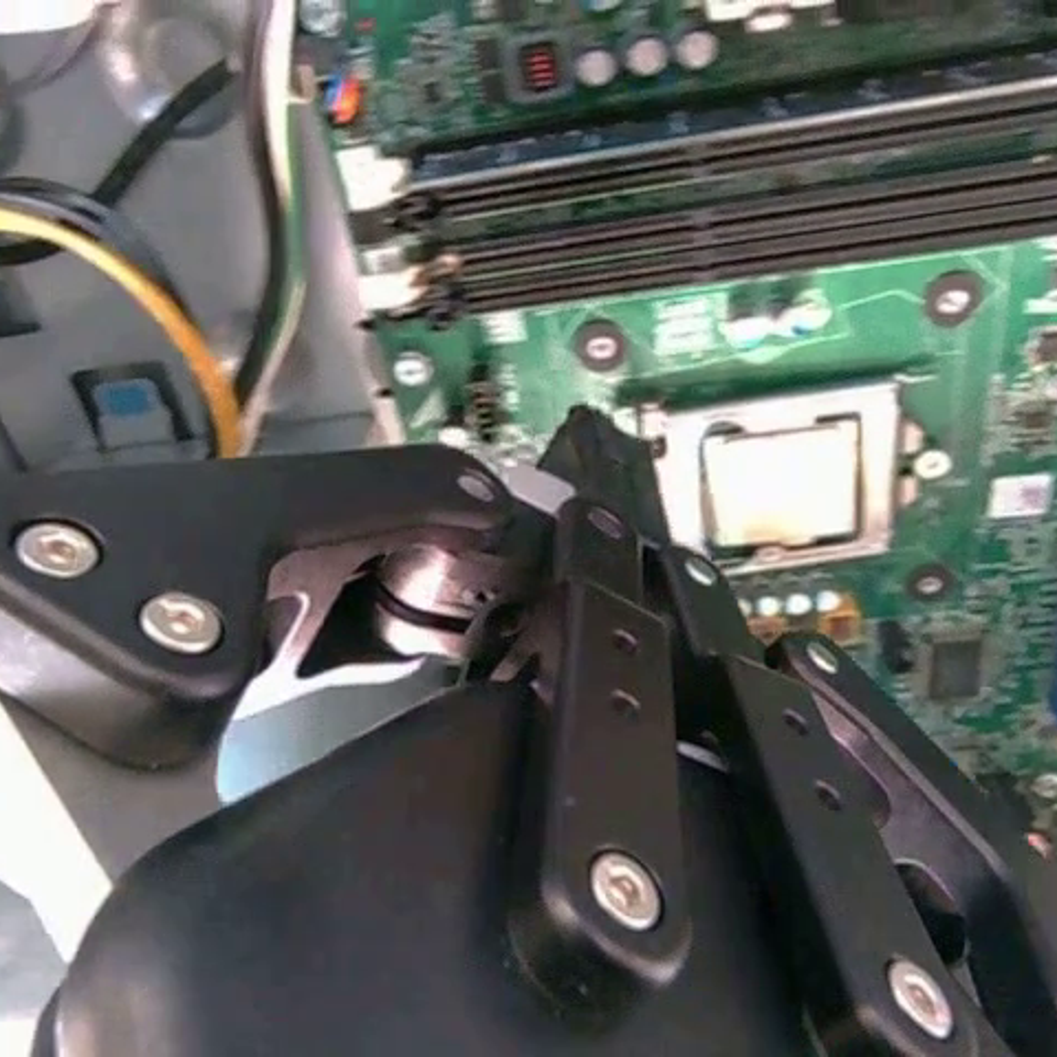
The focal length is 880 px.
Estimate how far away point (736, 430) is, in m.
0.20
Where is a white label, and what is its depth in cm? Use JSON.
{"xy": [1016, 496], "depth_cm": 20.8}
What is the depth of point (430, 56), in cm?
16.6
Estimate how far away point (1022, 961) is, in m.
0.09
